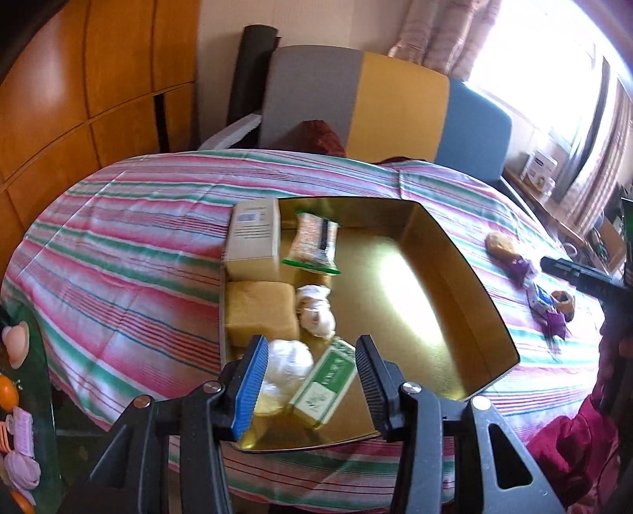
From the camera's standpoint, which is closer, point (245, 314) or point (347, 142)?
point (245, 314)

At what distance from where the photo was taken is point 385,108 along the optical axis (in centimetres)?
75.5

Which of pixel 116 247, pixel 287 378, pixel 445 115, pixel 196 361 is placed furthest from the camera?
pixel 445 115

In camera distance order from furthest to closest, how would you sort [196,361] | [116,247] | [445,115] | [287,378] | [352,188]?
[445,115] > [352,188] > [116,247] > [196,361] > [287,378]

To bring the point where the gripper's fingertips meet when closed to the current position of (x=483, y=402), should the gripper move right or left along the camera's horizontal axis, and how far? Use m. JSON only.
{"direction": "right", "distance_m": 0.060}

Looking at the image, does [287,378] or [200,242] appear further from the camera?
[200,242]

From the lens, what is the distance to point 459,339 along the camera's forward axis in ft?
0.787

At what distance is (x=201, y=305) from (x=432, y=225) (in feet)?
1.027

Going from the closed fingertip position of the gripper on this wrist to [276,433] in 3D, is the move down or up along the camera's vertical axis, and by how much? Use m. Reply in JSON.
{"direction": "down", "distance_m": 0.096}

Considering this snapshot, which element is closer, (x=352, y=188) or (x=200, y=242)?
(x=200, y=242)

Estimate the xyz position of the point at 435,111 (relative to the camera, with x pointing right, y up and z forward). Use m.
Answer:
(0.500, 0.661, 0.717)

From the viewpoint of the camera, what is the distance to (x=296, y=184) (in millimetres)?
420

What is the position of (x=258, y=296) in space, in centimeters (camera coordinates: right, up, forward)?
(-4.8, -1.9, 21.4)

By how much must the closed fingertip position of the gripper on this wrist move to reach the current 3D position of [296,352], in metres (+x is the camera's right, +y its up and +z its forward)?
(-0.012, -0.025, 0.052)

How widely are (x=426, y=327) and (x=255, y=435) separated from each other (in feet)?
0.687

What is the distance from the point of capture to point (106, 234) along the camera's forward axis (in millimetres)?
298

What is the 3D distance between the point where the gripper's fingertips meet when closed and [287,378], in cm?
6.5

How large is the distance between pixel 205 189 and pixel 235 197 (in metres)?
0.071

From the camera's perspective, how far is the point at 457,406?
6.6 centimetres

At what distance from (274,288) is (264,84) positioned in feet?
3.324

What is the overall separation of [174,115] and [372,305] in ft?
4.018

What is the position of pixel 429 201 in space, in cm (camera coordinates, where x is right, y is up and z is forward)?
(24.6, 15.5, 45.0)

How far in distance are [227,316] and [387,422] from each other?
16.5 centimetres

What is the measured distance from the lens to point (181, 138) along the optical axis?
0.971 m

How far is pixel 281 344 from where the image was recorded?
18.1 centimetres

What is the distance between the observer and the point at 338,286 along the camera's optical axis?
0.278m

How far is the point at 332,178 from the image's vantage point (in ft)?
1.475
